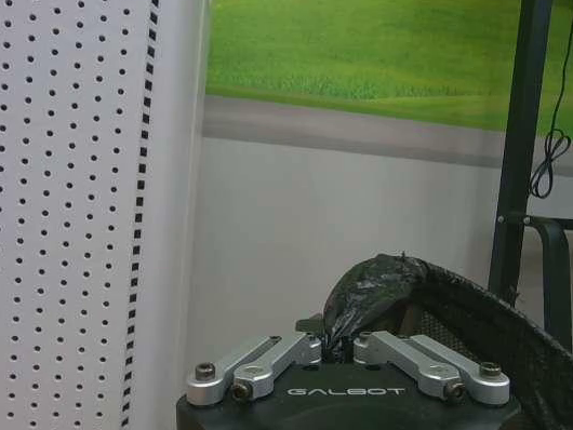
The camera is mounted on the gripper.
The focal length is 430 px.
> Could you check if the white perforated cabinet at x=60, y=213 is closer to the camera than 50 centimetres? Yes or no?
Yes.
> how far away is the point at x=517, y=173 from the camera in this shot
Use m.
~0.82 metres.
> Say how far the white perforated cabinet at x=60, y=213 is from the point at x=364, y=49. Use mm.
~750 millimetres.
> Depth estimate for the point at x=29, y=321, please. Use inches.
~14 inches.
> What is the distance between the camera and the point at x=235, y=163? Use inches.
~35 inches.
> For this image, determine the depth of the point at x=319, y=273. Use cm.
~93 centimetres.
